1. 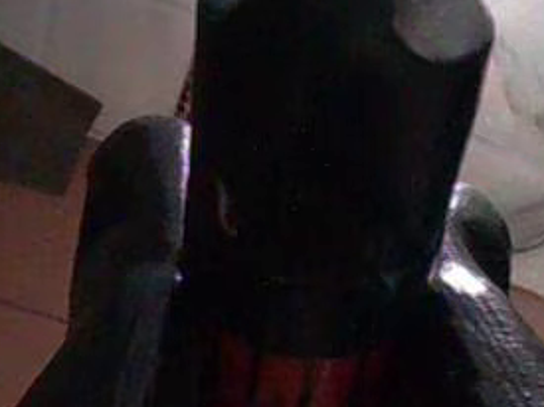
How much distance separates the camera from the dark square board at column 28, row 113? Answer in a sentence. From the lens, the dark square board at column 28, row 113 is about 90.7 centimeters away.
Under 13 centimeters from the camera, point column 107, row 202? yes
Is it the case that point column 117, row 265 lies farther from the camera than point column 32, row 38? no
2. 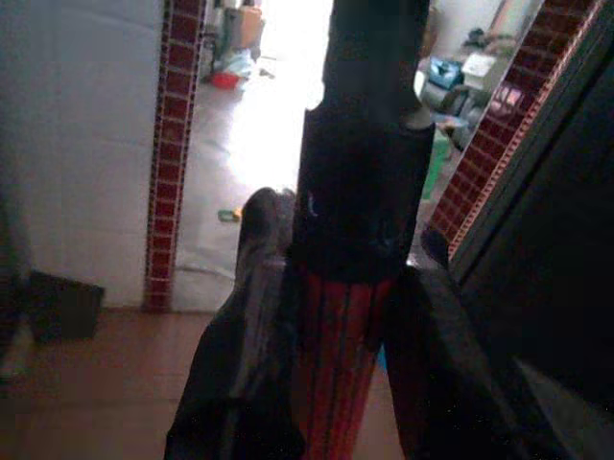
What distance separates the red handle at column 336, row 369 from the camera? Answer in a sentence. The camera sees the red handle at column 336, row 369 at a depth of 8.3 centimeters.
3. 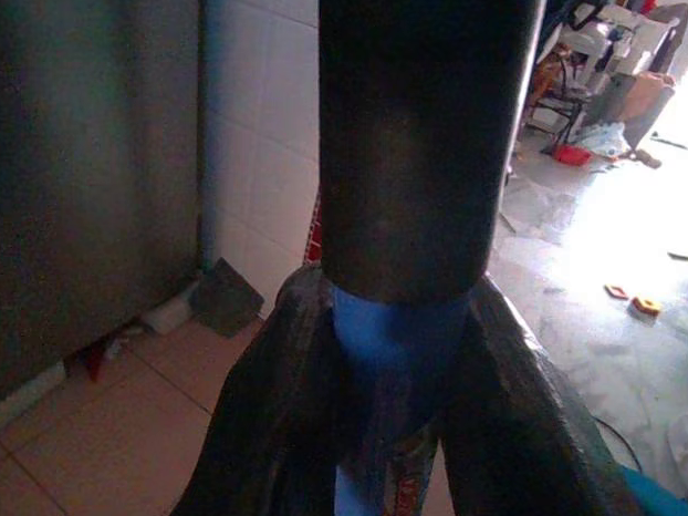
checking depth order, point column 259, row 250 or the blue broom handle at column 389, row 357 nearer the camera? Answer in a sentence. Between point column 259, row 250 and the blue broom handle at column 389, row 357, the one that comes first in depth is the blue broom handle at column 389, row 357.
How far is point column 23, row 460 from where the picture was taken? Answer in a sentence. The estimated depth of point column 23, row 460 from the camera is 75.4 centimeters.
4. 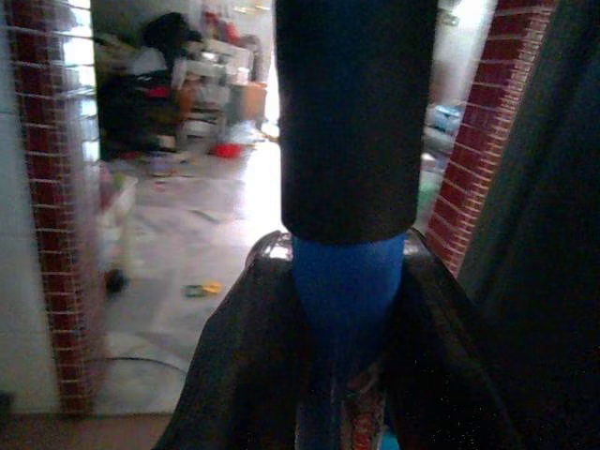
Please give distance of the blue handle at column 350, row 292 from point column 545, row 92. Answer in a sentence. The blue handle at column 350, row 292 and point column 545, row 92 sit about 87.8 centimeters from each other.
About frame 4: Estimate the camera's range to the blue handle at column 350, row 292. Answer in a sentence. The z-distance from the camera to the blue handle at column 350, row 292 is 6.3 centimeters.
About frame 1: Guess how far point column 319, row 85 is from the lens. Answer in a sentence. Point column 319, row 85 lies at roughly 6.2 centimeters from the camera.
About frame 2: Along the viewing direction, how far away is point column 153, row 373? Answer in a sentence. The picture puts point column 153, row 373 at a depth of 85.6 centimeters.
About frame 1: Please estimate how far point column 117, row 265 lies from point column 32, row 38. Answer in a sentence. The estimated distance from point column 32, row 38 to point column 117, row 265 is 88.7 centimeters.
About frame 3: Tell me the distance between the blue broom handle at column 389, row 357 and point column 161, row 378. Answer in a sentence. The 3D distance between the blue broom handle at column 389, row 357 and point column 161, row 378 comes to 94.8 centimeters.
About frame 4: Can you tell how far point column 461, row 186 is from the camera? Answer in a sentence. In camera coordinates, point column 461, row 186 has a depth of 89.1 centimeters.
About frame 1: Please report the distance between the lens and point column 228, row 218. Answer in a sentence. The picture puts point column 228, row 218 at a depth of 7.0 centimeters.
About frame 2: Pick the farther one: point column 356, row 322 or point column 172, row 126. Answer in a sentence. Seen from the camera, of point column 356, row 322 and point column 172, row 126 the further one is point column 172, row 126.
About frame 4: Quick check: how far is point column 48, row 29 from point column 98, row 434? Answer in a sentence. The straight-line distance between point column 48, row 29 and point column 98, row 434 is 81.0 centimeters.
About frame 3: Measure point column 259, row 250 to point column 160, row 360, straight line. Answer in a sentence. The Euclidean distance from point column 259, row 250 to point column 160, row 360 measures 31.2 centimeters.
